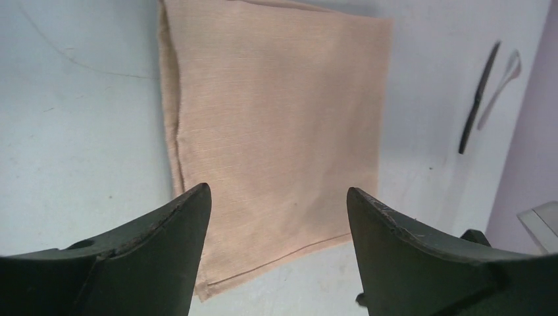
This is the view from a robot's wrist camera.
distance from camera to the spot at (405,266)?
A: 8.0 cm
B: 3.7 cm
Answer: A
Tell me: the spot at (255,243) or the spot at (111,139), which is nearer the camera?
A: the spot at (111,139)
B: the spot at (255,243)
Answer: A
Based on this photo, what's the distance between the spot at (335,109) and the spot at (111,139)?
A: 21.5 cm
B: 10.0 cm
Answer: A
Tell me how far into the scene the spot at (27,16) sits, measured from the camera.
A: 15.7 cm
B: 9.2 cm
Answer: A
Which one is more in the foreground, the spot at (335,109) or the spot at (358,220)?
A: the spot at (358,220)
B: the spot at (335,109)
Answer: A
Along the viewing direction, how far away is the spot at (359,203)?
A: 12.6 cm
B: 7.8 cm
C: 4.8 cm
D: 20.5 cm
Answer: A
